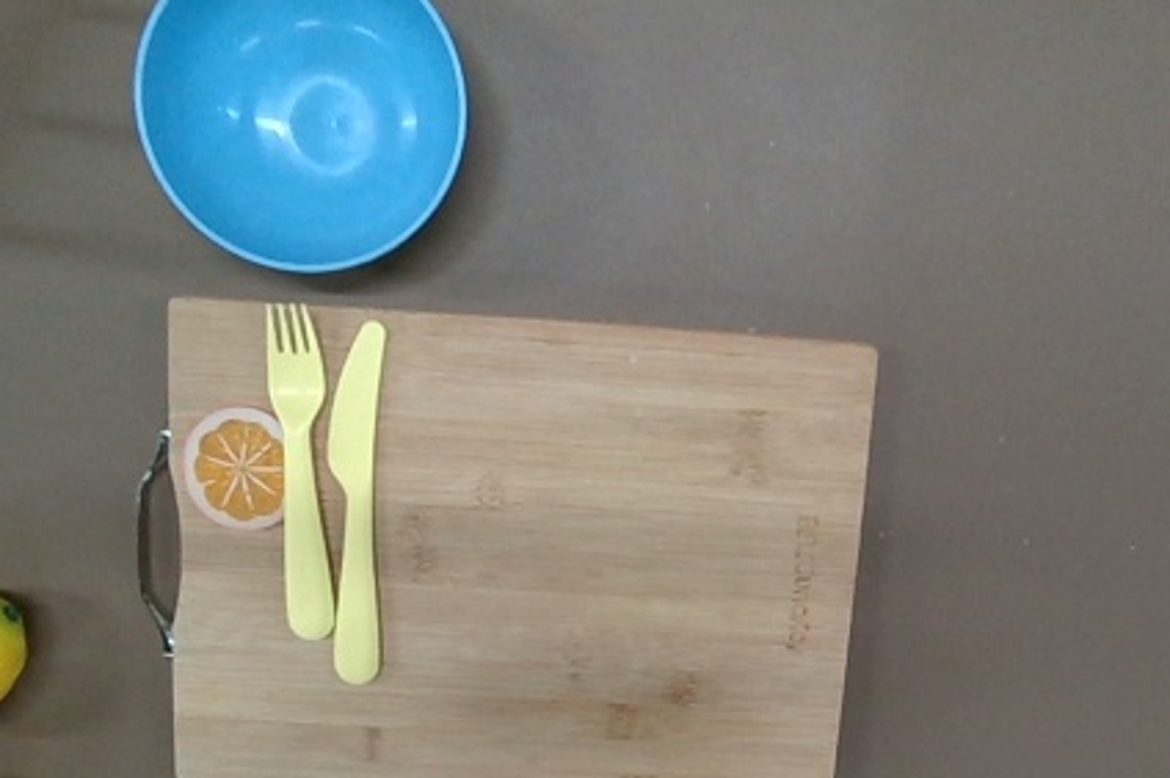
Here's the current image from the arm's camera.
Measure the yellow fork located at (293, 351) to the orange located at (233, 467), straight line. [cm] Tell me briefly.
6.2 centimetres
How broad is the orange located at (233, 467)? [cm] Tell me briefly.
Roughly 4.5 centimetres.
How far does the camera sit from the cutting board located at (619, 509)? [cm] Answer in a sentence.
Its depth is about 51.1 centimetres.
